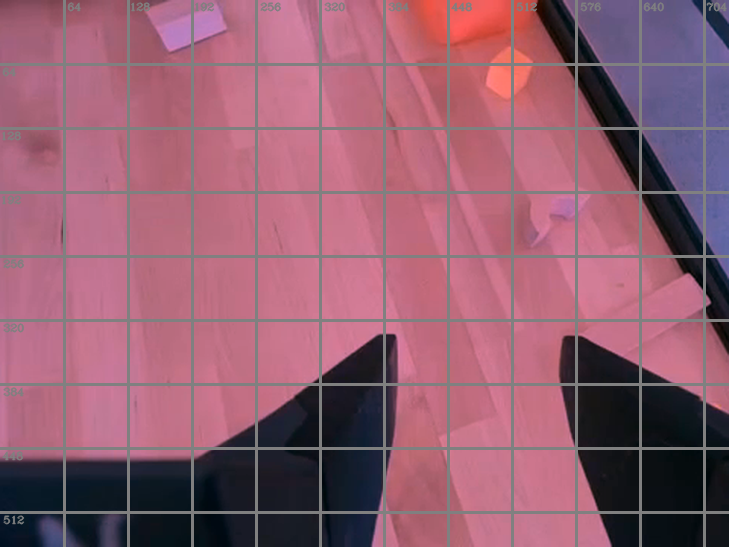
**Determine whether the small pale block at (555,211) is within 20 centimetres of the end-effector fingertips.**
No.

